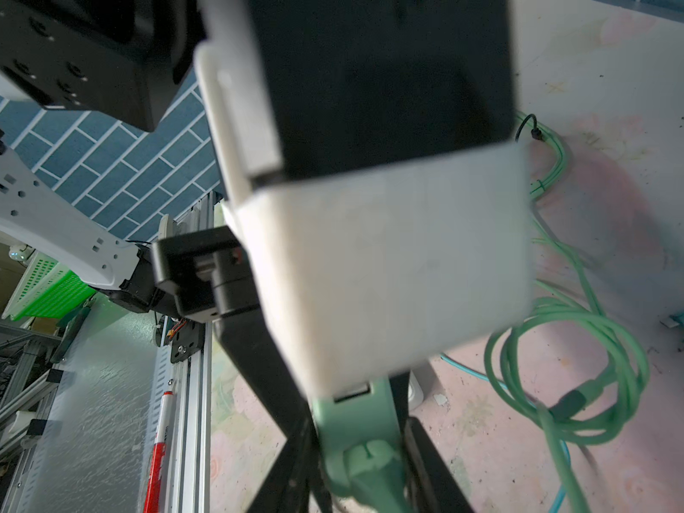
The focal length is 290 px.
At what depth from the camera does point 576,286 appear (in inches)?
9.66

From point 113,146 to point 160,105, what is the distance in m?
0.66

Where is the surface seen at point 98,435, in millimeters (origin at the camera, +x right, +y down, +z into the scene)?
(-436, 301, 522)

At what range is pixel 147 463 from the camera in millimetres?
426

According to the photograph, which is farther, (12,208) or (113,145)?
(113,145)

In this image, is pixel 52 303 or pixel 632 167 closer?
pixel 632 167

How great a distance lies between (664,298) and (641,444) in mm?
103

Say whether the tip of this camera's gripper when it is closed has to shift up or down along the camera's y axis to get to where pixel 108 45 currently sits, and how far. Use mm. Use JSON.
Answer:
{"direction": "up", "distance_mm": 112}

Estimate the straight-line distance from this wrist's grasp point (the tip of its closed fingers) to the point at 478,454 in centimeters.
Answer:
20.0

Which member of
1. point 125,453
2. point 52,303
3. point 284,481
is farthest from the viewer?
point 52,303

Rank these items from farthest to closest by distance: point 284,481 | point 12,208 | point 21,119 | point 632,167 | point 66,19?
point 21,119 > point 12,208 > point 632,167 > point 66,19 > point 284,481

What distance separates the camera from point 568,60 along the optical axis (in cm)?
35.8

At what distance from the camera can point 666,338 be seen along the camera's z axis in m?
0.20

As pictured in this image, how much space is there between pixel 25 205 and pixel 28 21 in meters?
0.31

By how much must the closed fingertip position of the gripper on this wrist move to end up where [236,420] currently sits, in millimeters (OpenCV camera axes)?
(-141, 149, 287)

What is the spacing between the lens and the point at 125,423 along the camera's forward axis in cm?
49.8

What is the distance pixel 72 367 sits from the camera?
69.8 centimetres

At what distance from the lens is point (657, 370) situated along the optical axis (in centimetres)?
19.6

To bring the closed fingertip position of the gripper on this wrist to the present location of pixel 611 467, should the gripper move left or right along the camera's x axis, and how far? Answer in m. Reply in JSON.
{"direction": "right", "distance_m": 0.183}

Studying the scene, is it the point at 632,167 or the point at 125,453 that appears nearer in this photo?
the point at 632,167

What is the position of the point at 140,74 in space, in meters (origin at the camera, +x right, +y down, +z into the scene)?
(-0.064, -0.054, 0.097)

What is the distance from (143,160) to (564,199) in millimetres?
760

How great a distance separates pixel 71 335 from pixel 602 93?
114.6cm

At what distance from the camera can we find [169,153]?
65.7 centimetres

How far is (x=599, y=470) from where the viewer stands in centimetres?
18.9

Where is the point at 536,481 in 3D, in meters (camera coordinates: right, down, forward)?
(0.144, 0.156, 0.203)

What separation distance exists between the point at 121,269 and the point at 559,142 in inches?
22.13
